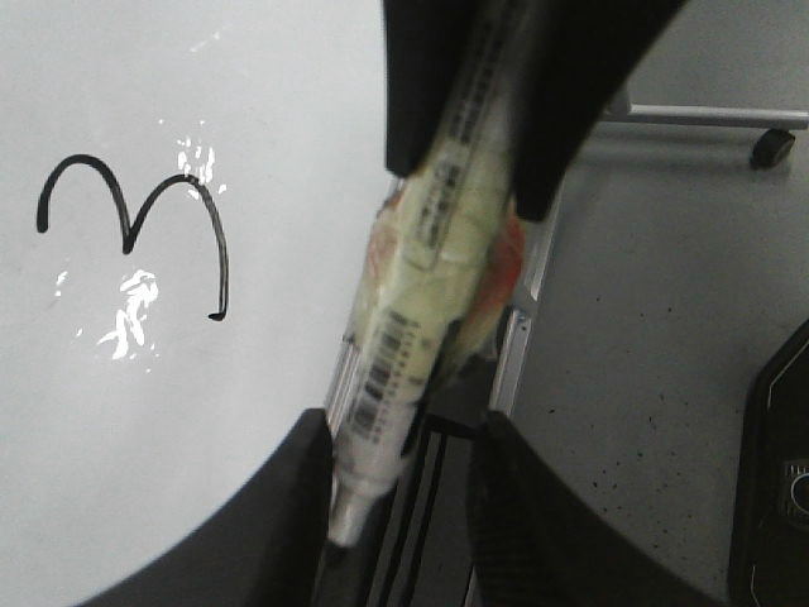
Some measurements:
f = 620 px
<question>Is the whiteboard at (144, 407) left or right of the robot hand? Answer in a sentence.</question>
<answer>Aligning the TCP with the whiteboard at (144, 407) requires a shift to the left.</answer>
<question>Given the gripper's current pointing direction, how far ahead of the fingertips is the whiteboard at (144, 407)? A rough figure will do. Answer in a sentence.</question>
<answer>The along-axis distance from the fingertips to the whiteboard at (144, 407) works out to 11 centimetres.</answer>
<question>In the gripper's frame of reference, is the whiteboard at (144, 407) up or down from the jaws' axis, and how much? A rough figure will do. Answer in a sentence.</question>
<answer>The gripper's vertical error to the whiteboard at (144, 407), expressed in its own frame, is 6 centimetres down.</answer>
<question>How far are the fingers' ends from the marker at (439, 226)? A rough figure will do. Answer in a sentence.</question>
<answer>Distance from the claw tips to the marker at (439, 226) is estimated at 5 centimetres.</answer>
